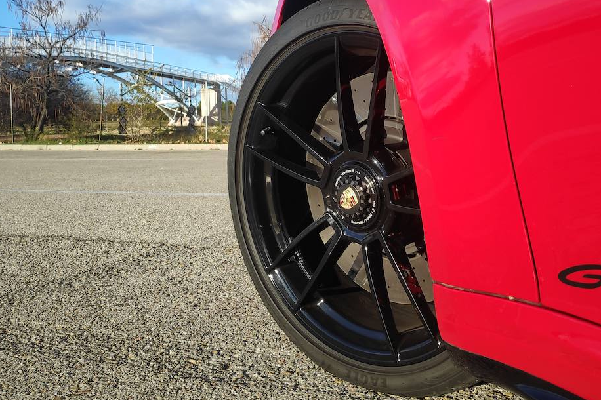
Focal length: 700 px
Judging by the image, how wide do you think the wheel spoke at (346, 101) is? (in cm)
2.7 centimetres
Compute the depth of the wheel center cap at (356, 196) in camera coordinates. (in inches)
46.3 inches
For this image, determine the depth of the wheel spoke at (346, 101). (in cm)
124.9 centimetres
